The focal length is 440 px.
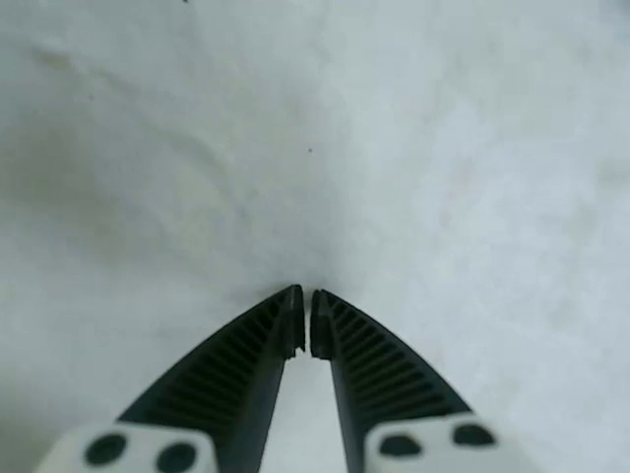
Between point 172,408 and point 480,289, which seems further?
point 480,289

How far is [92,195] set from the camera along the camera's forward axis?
12.0cm

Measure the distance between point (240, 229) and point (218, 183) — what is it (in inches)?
0.60

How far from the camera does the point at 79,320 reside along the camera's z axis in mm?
138

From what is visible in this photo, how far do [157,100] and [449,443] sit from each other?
98 millimetres

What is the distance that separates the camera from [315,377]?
15.6cm

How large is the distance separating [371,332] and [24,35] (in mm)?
105

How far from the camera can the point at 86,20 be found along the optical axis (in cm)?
10.0

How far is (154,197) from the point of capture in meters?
0.12

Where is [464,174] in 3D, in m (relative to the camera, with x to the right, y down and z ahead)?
(0.040, -0.018, 0.127)

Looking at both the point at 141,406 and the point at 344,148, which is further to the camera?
the point at 344,148

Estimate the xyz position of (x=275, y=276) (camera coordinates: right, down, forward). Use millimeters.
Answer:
(-16, 12, 137)

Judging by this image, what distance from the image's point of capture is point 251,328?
10.9 centimetres

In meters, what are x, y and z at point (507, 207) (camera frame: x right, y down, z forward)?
(0.054, -0.009, 0.133)

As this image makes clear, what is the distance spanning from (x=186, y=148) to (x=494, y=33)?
0.08m

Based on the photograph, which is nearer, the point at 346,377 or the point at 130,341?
the point at 346,377

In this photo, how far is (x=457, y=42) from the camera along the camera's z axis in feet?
0.36

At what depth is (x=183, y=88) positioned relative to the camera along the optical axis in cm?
10.9

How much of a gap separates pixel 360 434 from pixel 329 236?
6.4 cm

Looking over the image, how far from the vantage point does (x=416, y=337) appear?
0.503ft

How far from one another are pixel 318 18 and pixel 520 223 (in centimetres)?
8.3
